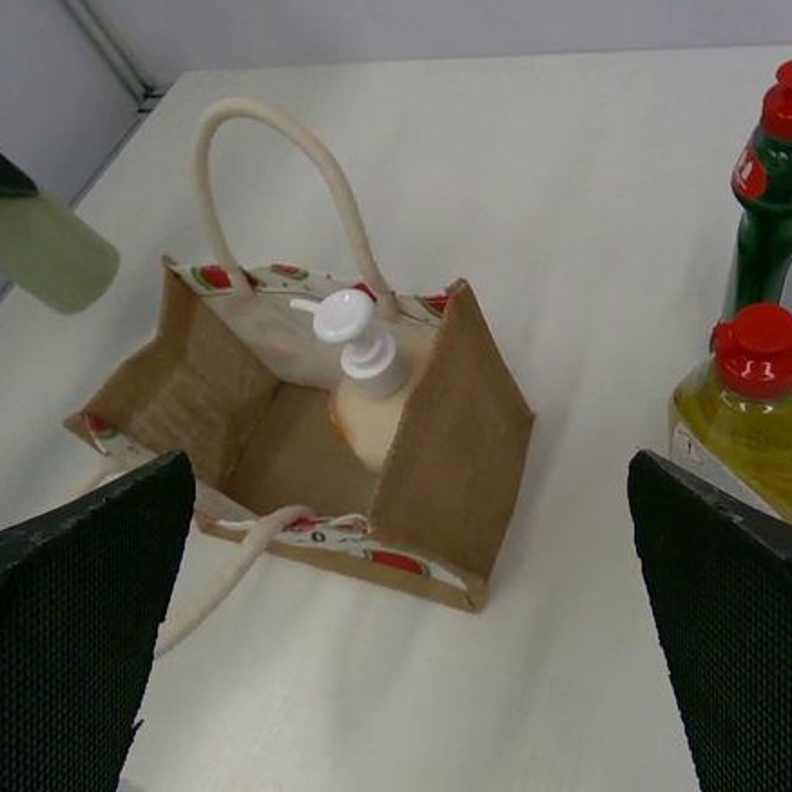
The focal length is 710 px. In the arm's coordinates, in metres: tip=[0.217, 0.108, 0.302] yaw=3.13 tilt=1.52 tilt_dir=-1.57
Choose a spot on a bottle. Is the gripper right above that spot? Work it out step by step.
Bottle: at (791, 174)
Going straight down, the gripper lands at: (586, 718)
Offset right in the image ≈ 0.139 m
Offset up in the image ≈ 0.183 m
Image right, in the arm's axes = (cos(yaw), sin(yaw)) = (cos(3.13), sin(3.13)) = (-1.000, 0.012)
Image up, in the arm's axes = (-sin(yaw), cos(yaw)) = (-0.012, -1.000)
Move = offset right × image right + offset up × image up = 0.139 × (-1.000, 0.012) + 0.183 × (-0.012, -1.000) = (-0.141, -0.181) m
Target = tip + move = (0.217, 0.108) + (-0.141, -0.181) = (0.076, -0.073) m
Length of the move = √((-0.141)² + (-0.181)²) = 0.229 m
Lined up (within 0.02 m)? 0.229 ≥ 0.02, so no
